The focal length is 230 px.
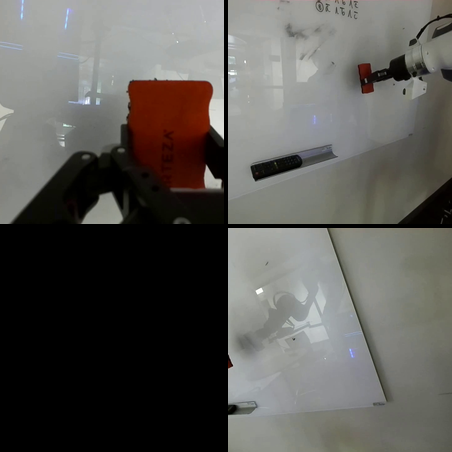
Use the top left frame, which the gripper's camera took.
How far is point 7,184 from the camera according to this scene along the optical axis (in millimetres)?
233

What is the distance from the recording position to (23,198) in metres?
0.236

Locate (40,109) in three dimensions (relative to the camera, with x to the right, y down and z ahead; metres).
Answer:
(-0.076, -0.002, 0.245)

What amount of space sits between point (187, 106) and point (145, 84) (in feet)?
0.103

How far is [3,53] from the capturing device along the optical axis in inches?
9.56

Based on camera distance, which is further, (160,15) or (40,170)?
(160,15)

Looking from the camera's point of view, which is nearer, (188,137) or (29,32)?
(188,137)

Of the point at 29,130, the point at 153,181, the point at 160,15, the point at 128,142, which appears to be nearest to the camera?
the point at 153,181

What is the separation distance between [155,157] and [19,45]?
0.188 metres

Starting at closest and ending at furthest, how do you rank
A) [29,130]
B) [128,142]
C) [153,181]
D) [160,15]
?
[153,181] → [128,142] → [29,130] → [160,15]

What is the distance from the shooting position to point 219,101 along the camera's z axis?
28.7 cm

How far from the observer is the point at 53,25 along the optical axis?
0.847ft

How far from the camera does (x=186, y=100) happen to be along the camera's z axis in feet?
0.491

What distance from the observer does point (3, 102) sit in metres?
0.236

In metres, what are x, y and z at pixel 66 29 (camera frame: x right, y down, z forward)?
(-0.051, -0.094, 0.261)

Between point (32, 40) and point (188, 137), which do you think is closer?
point (188, 137)

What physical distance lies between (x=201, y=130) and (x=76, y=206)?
9.5 centimetres

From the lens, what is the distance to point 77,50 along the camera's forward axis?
26.3 centimetres

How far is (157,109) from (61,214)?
0.303ft

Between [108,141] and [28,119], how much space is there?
0.089 m

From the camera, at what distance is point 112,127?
264 mm

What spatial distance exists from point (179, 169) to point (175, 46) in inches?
7.04

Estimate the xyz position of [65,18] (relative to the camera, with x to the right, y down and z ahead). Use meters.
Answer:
(-0.052, -0.106, 0.261)
